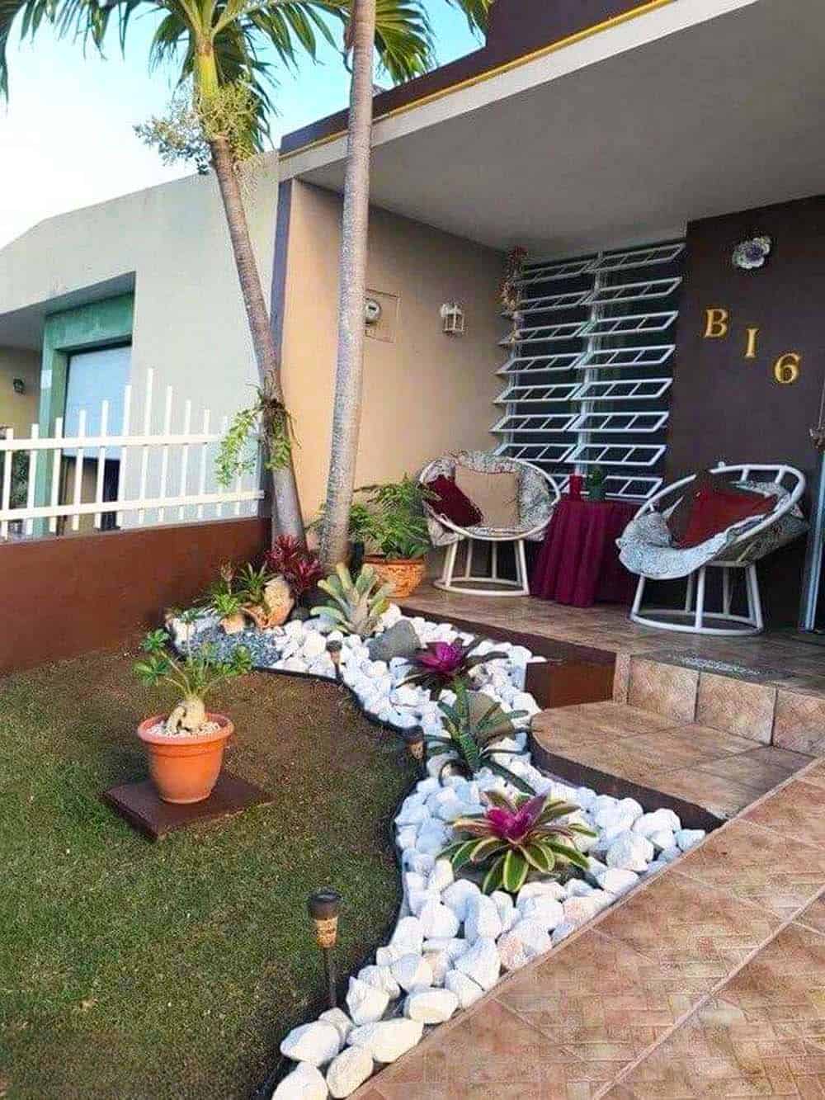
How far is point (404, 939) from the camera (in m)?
1.845
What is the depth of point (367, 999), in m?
1.605
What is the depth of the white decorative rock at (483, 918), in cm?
186.4
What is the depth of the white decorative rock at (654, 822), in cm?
232.4
